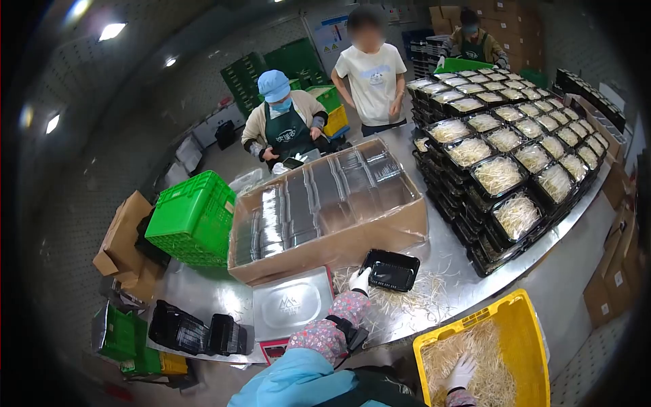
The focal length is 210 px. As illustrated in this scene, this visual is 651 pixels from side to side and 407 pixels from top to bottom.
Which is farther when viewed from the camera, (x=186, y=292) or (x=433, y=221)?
(x=186, y=292)

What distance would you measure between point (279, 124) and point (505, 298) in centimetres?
140.6

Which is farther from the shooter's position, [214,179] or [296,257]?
[214,179]

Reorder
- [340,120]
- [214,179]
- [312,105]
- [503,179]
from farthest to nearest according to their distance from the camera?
[340,120]
[312,105]
[214,179]
[503,179]

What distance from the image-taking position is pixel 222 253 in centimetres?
84.2

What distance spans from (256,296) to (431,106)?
1156 mm

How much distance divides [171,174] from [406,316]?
14.090 ft

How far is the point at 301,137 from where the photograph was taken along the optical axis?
1269 millimetres

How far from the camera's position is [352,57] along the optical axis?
103.3 cm

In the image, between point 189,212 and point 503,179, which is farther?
point 189,212

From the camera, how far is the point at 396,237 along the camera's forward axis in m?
0.682

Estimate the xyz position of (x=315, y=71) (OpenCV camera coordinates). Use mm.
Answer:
(-481, -3541, 4897)

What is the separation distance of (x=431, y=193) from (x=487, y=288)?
1.477 feet

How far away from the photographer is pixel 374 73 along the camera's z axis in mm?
1082

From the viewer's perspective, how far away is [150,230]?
75.6 cm

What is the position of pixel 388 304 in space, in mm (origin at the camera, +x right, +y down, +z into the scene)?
(179, 340, 610)

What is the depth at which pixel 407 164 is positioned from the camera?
1056mm

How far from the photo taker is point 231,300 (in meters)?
0.795

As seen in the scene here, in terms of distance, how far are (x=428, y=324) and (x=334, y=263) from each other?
1.310ft

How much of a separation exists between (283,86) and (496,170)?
3.596 ft

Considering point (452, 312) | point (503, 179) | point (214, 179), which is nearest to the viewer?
point (503, 179)

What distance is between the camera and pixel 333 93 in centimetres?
243.7

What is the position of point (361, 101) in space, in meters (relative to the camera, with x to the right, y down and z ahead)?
(0.183, -0.649, 1.250)
